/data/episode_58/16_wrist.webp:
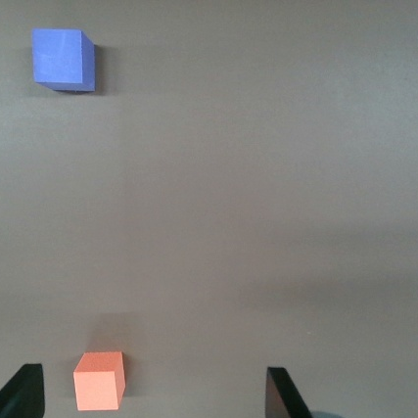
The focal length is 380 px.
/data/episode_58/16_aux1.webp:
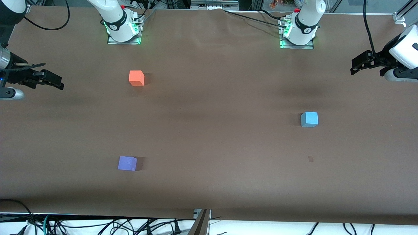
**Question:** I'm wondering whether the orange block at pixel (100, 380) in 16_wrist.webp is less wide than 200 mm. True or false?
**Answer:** true

